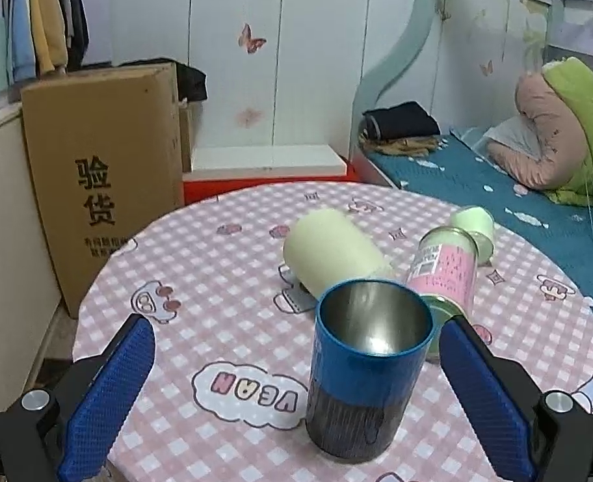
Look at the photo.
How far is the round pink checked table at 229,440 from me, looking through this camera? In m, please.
0.26
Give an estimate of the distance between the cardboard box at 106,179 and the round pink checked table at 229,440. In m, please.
1.02
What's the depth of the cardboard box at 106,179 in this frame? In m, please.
1.08
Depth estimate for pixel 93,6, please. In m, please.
1.32
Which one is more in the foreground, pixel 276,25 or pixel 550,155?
pixel 550,155
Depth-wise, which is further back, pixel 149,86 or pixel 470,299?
pixel 149,86
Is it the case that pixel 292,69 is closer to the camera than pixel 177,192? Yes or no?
No
